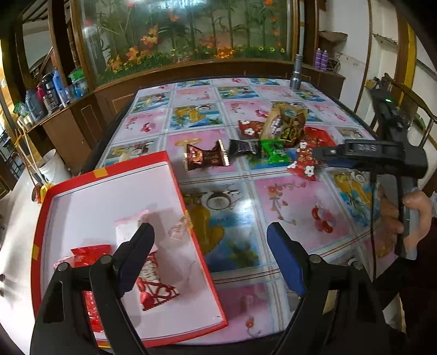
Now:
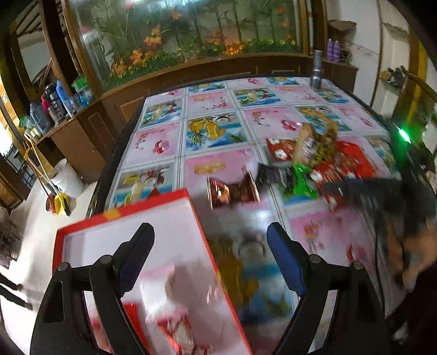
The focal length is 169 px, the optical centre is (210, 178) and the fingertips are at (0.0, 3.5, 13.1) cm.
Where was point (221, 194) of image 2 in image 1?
[195, 156]
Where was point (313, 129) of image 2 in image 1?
[282, 111]
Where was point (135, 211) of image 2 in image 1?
[120, 171]
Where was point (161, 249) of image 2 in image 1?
[139, 199]
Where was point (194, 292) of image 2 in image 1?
[164, 234]
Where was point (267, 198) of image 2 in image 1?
[235, 164]
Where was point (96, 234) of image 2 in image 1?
[84, 192]
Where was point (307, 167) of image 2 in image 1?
[273, 141]
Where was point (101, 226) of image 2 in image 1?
[89, 184]
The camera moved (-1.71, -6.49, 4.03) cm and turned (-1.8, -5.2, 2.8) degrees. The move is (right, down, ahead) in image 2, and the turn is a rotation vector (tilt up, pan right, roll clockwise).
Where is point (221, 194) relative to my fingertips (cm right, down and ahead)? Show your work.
Match in image 1: (195, 156)
Lens distortion: small
Corrected for the turn = (195, 156) rotated by (1.8, 5.2, -2.8) degrees = (209, 151)
Parallax in y = 151 - 194 = -43 px
Pixels from centre = 151 - 178 = -27 px
Depth = (focal length * move down - pixels from centre * move ahead) / parallax = (169 * (-6.49) - (-27) * 4.03) / (-43) = (-1096.81 - (-108.81)) / (-43) = -988 / (-43) = 23.0 cm
Right of the camera = (x - centre x) * depth / focal length = (221 - 210) * 23.0 / 169 = 1.5 cm
Down from the camera = (y - centre y) * depth / focal length = (194 - 178) * 23.0 / 169 = 2.2 cm
From the fingertips = (right, down, depth) - fingertips = (1.5, 2.2, 23.0) - (0.0, 3.5, 13.1) = (1.5, -1.3, 9.9) cm
Between the fingers? no
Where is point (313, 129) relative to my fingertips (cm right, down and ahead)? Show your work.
Match in image 1: (282, 111)
Lens distortion: too large to triangulate
Depth ~ 20.4 cm
Right of the camera ~ 15.0 cm
Down from the camera ~ -7.2 cm
From the fingertips = (right, down, depth) - fingertips = (15.0, -7.2, 20.4) - (0.0, 3.5, 13.1) = (15.0, -10.7, 7.3) cm
Between the fingers? no
